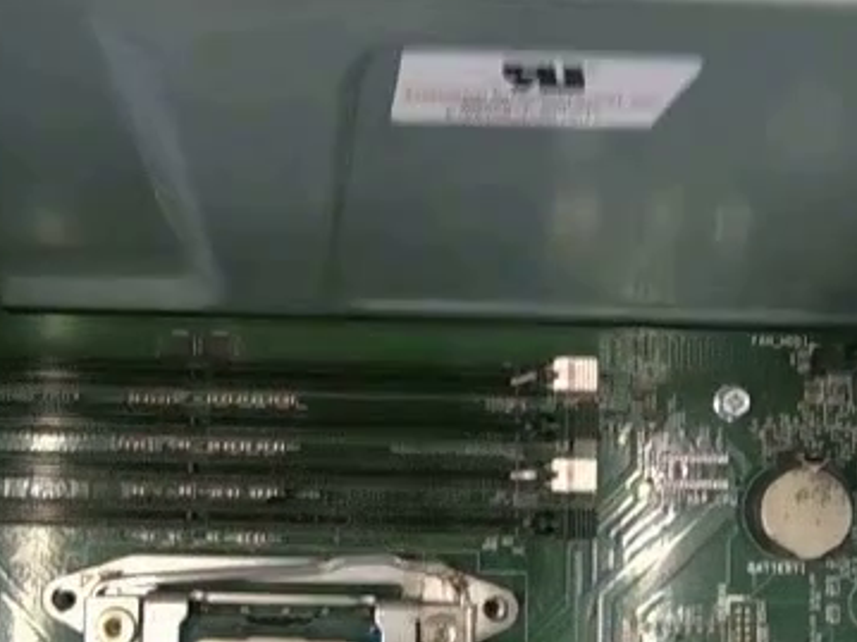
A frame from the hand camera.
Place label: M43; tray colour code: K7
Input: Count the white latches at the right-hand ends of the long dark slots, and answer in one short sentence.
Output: There are two white latches.
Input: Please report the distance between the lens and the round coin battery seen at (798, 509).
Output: 0.202 m
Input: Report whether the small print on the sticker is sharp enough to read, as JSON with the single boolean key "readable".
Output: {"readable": false}
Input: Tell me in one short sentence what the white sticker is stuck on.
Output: The white sticker is on the large grey panel.
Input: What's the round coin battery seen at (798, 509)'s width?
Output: 0.021 m
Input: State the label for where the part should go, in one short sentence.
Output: The part should go to the place labelled M43.
